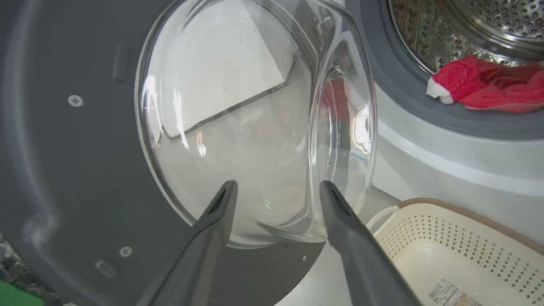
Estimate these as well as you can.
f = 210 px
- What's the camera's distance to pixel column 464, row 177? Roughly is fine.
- It's 33cm away.
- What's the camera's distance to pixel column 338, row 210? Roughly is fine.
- It's 8cm away.
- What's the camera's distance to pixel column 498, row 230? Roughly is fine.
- It's 33cm away.
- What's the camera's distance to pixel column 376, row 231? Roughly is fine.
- It's 44cm away.
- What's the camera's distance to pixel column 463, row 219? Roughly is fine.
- It's 38cm away.
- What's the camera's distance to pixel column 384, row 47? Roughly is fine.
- It's 35cm away.
